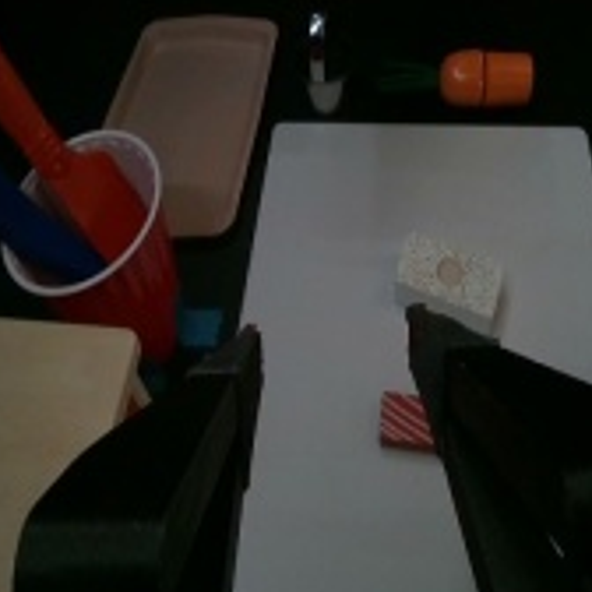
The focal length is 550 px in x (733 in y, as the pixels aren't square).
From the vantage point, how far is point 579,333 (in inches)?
14.74

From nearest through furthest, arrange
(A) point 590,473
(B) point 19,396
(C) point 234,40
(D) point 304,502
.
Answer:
(A) point 590,473 < (B) point 19,396 < (D) point 304,502 < (C) point 234,40

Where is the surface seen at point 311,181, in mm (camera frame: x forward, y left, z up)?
(472, -14, 75)

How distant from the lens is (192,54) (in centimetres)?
57.4

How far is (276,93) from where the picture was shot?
529mm

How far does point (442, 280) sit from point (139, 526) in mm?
336

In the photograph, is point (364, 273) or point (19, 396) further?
point (364, 273)

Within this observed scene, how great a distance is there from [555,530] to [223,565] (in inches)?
2.48

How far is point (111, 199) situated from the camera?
1.267ft

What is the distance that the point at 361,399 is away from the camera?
377 mm

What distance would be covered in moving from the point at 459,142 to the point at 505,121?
0.153ft

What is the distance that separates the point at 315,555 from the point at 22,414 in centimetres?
17.5

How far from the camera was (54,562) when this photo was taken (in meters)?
0.073

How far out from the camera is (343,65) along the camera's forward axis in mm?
497

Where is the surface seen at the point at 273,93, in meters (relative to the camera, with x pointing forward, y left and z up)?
(0.530, 0.022, 0.149)

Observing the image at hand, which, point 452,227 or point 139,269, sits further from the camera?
point 452,227

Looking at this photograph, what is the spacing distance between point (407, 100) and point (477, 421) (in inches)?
17.01

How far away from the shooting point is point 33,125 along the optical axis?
1.149ft

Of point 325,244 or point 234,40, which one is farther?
point 234,40

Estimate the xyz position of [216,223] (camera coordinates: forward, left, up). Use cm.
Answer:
(46.4, 6.7, 4.6)

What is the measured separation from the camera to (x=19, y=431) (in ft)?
0.936

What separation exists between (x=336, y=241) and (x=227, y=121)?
0.157 m

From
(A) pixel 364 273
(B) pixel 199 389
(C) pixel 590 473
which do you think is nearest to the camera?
(C) pixel 590 473
